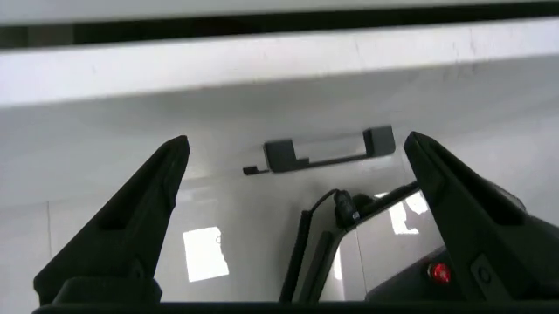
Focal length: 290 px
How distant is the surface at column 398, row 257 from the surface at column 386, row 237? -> 3.8 cm
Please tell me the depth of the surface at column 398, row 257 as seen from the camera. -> 41.8 cm, roughly.
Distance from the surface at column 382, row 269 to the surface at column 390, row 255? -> About 2.5 cm apart.
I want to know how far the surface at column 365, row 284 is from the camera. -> It's 40.4 cm away.
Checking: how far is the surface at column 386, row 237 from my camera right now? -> Somewhere near 41.2 cm.
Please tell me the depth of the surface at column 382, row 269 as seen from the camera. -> The depth is 41.2 cm.
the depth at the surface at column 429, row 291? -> Around 42.9 cm.
